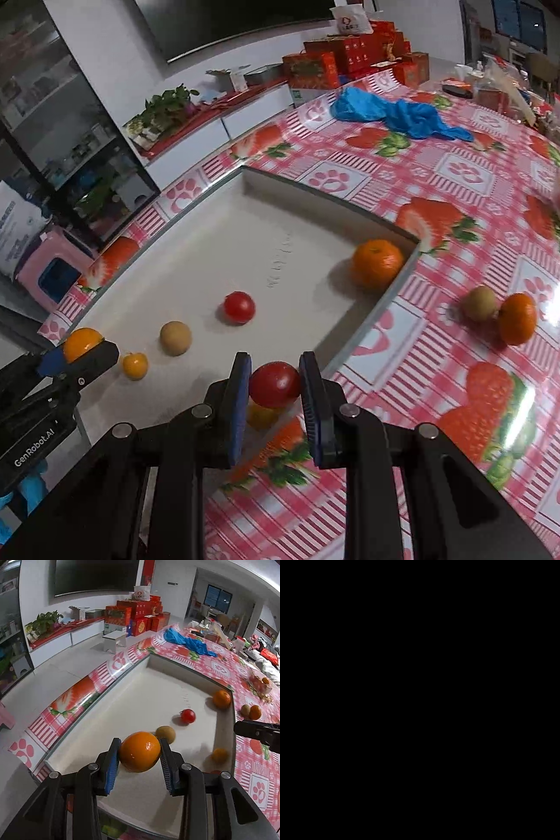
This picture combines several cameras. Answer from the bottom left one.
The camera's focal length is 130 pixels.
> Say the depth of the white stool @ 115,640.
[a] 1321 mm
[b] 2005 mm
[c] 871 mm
a
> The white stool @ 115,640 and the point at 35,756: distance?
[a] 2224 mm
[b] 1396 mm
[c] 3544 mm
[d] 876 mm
b
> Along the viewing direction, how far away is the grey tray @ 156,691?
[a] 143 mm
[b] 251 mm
b
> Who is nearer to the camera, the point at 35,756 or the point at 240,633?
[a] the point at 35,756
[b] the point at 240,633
a
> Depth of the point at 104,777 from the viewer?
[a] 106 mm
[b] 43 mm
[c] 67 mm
c
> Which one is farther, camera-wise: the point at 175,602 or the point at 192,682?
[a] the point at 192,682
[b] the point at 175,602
b
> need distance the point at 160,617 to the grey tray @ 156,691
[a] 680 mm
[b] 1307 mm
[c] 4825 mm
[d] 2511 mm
d
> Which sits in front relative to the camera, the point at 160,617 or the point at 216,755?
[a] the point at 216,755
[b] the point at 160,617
a
